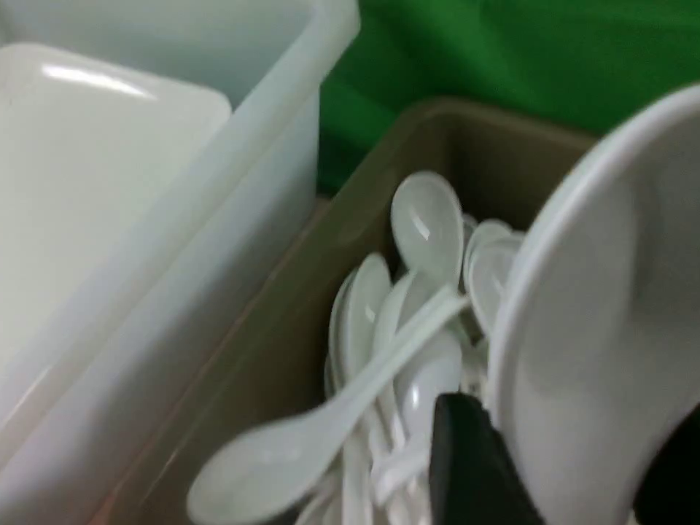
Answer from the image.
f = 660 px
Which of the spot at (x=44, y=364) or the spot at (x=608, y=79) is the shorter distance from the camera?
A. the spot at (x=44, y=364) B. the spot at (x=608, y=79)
A
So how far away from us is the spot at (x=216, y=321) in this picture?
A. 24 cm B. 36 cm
B
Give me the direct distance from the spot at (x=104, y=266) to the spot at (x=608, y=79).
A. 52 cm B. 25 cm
B
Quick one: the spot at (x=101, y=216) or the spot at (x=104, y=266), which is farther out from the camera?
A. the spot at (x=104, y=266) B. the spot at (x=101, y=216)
B
